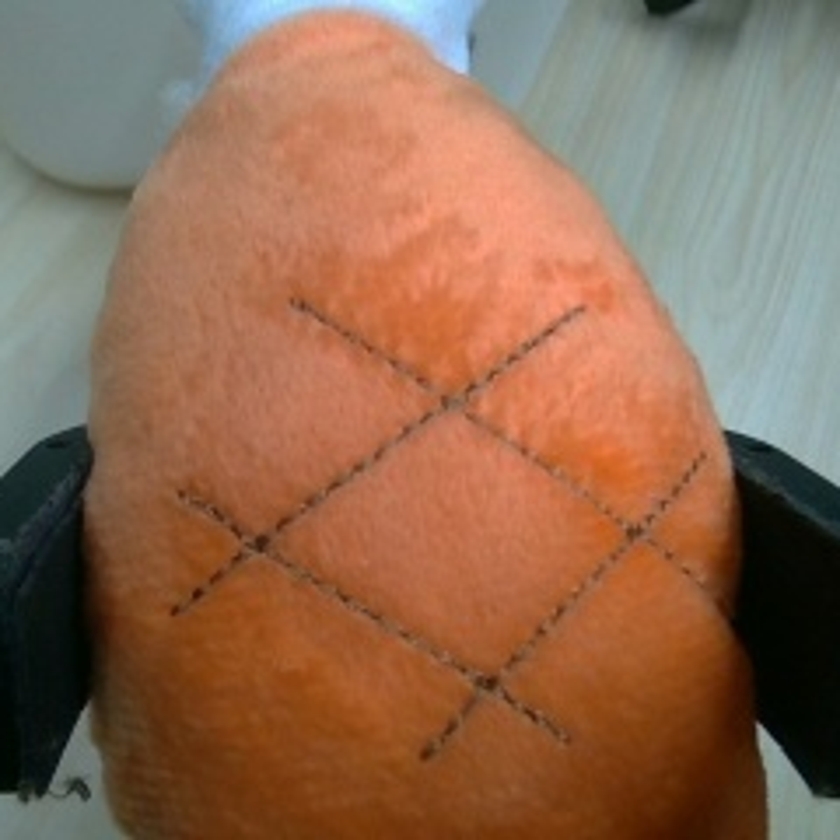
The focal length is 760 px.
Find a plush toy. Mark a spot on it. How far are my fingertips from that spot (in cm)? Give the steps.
Where the fingertips would meet: pixel (394, 470), depth ≈ 11.4 cm
Plush toy: pixel (414, 537), depth ≈ 6.7 cm
Forward = object depth - fingertip depth = 6.7 - 11.4 = -4.7 cm
Right of the fingertips ≈ -0.2 cm
Down from the fingertips ≈ 0.3 cm
Total distance = sqrt(forward^2 + right^2 + down^2) = sqrt((-4.7)^2 + (-0.2)^2 + 0.3^2) = 4.7 cm
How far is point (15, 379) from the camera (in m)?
0.22
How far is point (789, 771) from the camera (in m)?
0.20
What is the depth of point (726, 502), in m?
0.08
